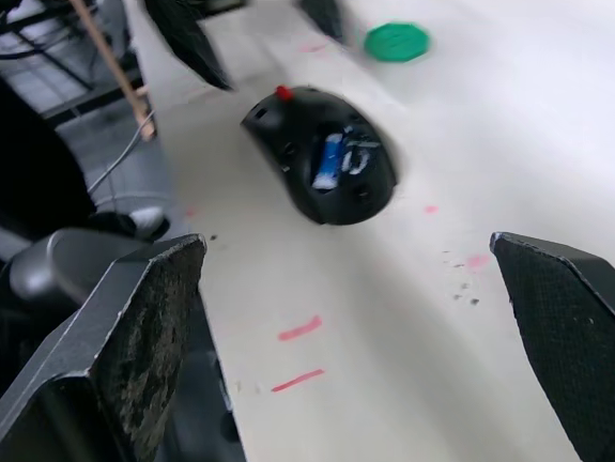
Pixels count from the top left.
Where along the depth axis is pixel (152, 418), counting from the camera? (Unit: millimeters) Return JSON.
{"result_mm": 70}
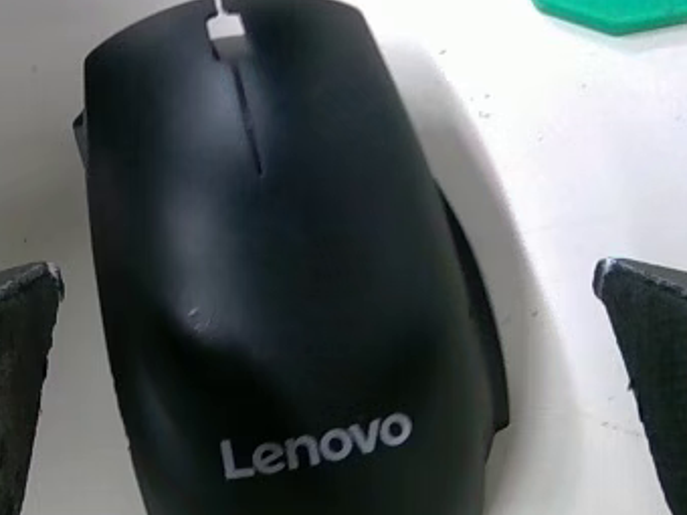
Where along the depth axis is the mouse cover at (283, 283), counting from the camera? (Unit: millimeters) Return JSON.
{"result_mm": 117}
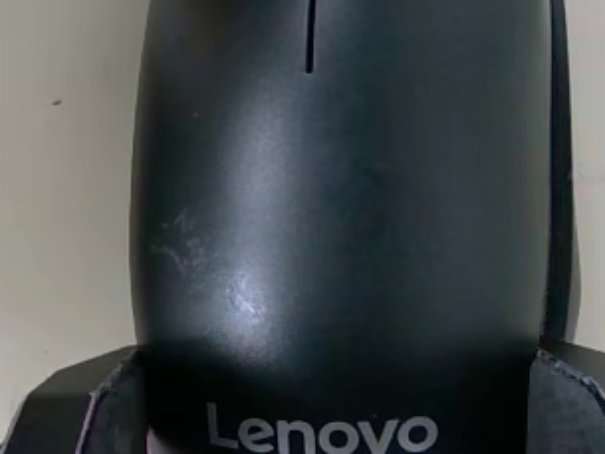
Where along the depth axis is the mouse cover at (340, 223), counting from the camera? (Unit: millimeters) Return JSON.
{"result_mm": 87}
